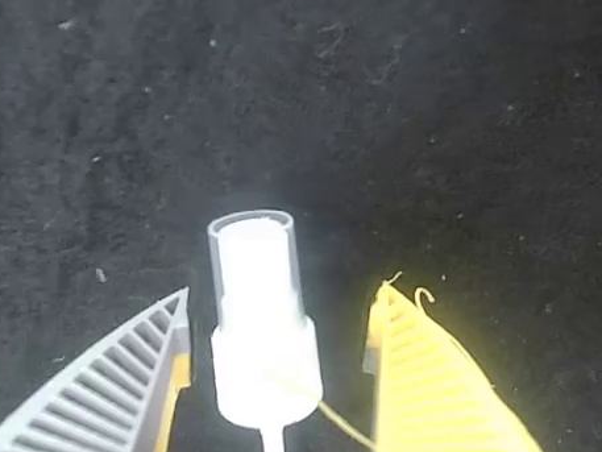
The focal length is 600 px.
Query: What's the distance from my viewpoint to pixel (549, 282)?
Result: 14.1 cm
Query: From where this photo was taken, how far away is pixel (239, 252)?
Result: 11.2 cm
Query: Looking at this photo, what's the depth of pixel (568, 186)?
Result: 13.2 cm
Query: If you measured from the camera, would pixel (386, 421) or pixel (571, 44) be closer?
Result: pixel (386, 421)
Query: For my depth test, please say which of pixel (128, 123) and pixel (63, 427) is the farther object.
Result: pixel (128, 123)
